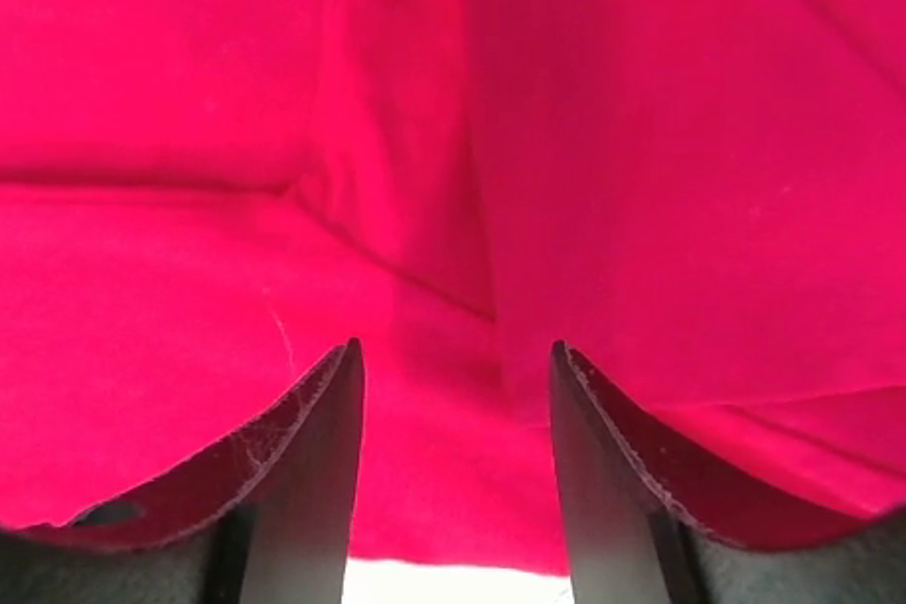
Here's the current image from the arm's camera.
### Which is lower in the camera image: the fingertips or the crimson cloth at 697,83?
the fingertips

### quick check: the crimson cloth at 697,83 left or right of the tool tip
right

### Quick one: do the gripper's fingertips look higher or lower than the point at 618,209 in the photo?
lower

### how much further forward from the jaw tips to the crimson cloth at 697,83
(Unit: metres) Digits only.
0.049

